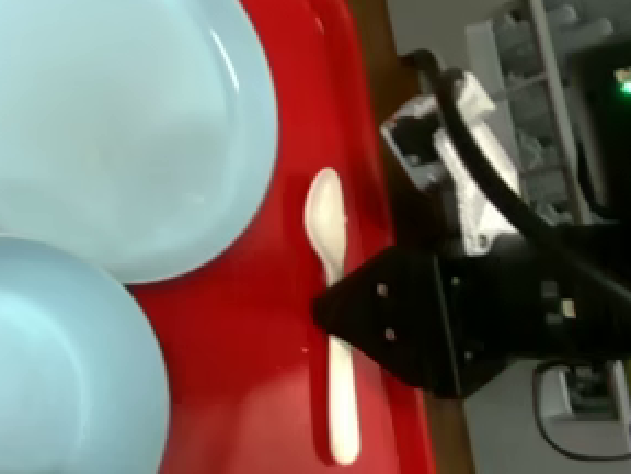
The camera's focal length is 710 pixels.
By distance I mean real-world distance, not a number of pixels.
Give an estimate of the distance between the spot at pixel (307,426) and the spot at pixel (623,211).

About 7.6 inches apart.

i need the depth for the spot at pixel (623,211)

It's roughly 9.8 inches from the lens.

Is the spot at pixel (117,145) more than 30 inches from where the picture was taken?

No

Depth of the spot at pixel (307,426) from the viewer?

14.4 inches or so.

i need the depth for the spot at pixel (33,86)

About 12.0 inches.

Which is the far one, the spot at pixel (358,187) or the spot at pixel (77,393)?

The spot at pixel (358,187) is further.

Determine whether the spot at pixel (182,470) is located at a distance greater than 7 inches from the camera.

Yes

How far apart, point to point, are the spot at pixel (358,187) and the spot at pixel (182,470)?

About 7.6 inches, straight-line.

